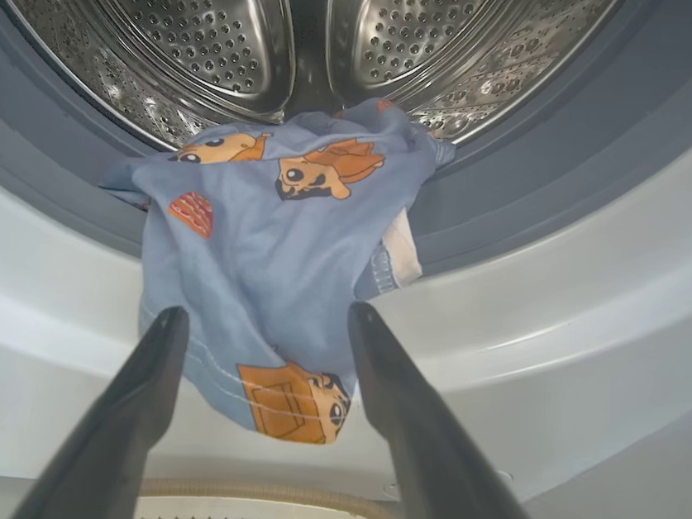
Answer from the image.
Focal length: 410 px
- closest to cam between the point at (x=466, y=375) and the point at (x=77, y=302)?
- The point at (x=77, y=302)
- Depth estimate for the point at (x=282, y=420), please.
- Approx. 14.1cm
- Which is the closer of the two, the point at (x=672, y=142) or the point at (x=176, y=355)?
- The point at (x=176, y=355)
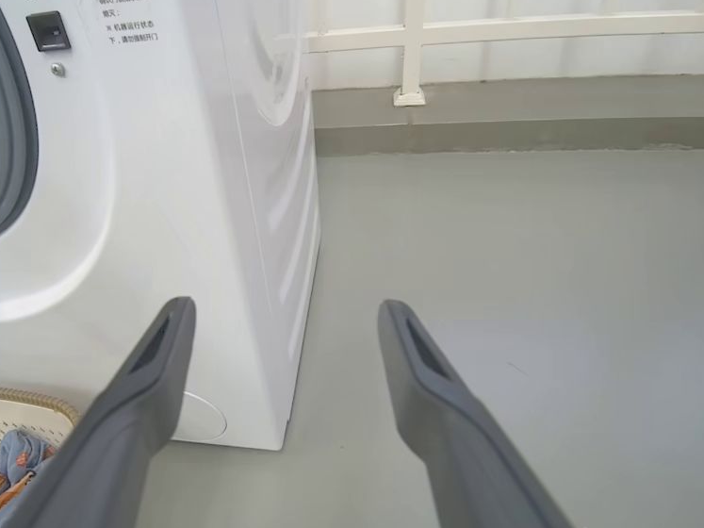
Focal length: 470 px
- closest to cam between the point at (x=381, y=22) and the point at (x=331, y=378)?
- The point at (x=331, y=378)
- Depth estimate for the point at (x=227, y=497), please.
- Approx. 48.8cm
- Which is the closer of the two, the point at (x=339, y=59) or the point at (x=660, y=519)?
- The point at (x=660, y=519)
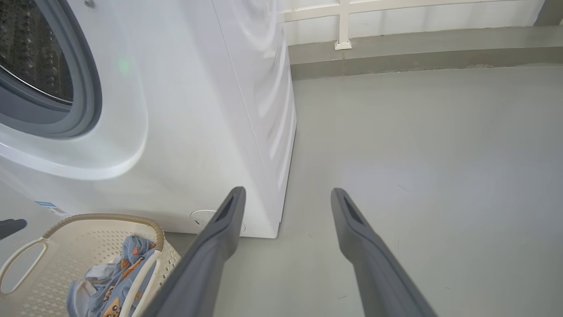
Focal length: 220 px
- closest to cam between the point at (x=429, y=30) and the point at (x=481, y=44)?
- The point at (x=481, y=44)
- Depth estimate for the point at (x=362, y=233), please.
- Approx. 7.6cm
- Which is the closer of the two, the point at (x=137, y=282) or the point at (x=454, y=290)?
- The point at (x=137, y=282)
